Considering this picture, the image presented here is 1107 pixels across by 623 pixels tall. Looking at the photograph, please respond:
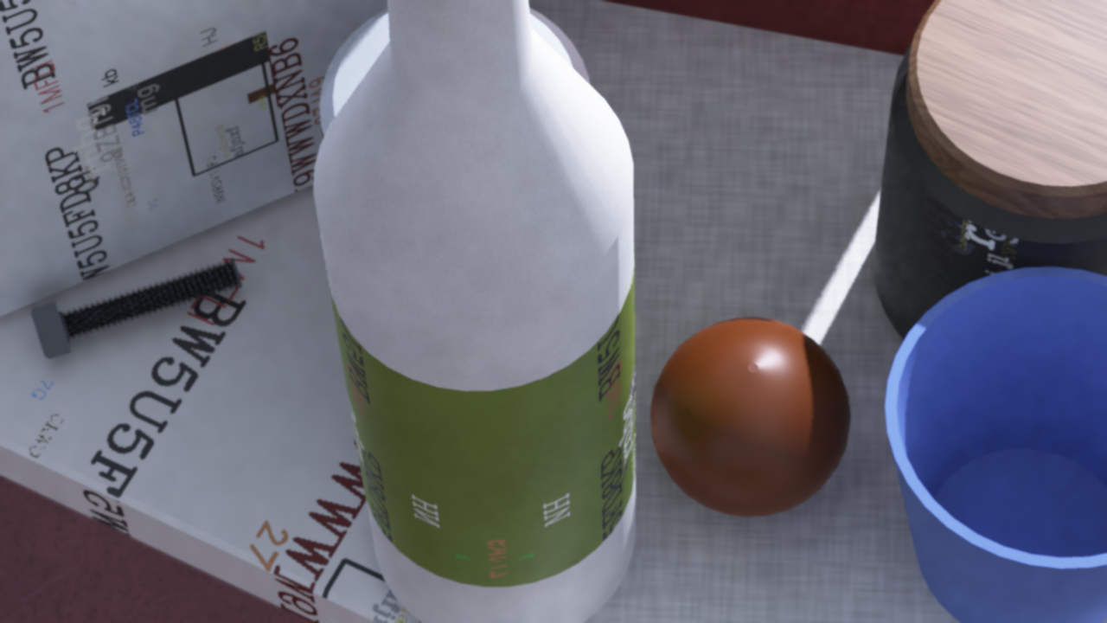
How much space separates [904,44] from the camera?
973 millimetres

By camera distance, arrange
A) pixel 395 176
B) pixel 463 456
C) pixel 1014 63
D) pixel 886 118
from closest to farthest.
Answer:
pixel 395 176 < pixel 463 456 < pixel 1014 63 < pixel 886 118

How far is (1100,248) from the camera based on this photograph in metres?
0.842

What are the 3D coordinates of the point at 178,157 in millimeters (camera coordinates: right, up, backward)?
(-110, 45, -914)

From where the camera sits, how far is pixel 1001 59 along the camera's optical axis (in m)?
0.844

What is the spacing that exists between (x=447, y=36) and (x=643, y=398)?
27.4 cm

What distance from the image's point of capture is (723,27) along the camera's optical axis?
98.5cm

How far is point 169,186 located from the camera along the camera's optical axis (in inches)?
36.37

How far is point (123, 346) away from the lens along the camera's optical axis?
93.5 cm

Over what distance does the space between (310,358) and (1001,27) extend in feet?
0.757

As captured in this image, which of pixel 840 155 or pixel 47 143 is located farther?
pixel 840 155

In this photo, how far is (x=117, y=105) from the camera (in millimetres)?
880

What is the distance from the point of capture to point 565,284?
72.1 cm

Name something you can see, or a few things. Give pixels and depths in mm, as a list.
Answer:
- ball (750, 417): 854 mm

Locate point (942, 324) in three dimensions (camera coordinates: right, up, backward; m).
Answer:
(0.105, -0.003, -0.843)

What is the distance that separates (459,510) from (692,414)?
0.280 ft

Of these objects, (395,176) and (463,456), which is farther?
(463,456)

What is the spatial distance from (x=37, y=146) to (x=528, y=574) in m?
0.186
